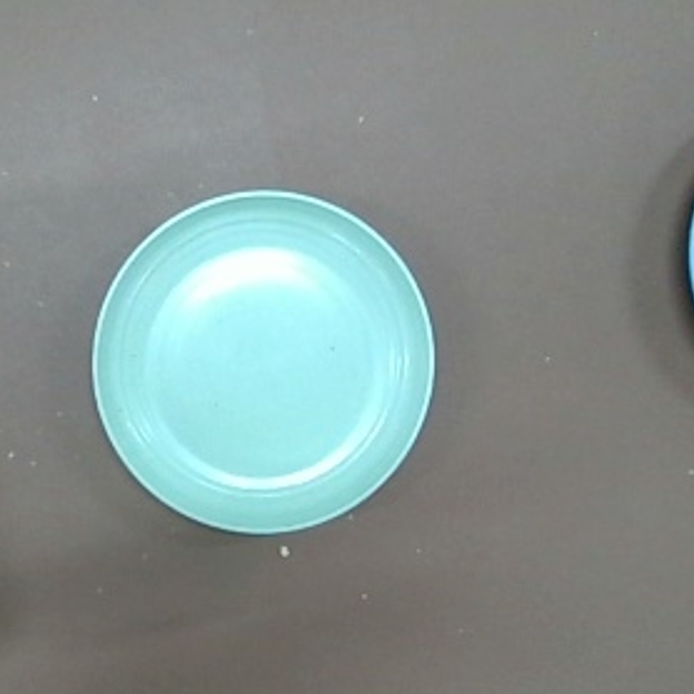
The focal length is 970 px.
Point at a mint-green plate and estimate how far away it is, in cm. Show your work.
Pixel: (265, 345)
Endpoints: (93, 363), (433, 363)
Apparent size = 433 - 93 = 340 px
Physical size: about 19.9 cm
Distance from the camera = focal length * physical size / apparent size = 970 * 19.9 / 340 = 56.8 cm
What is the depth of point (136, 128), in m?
0.567
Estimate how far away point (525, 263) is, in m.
0.581
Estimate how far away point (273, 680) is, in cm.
61.2
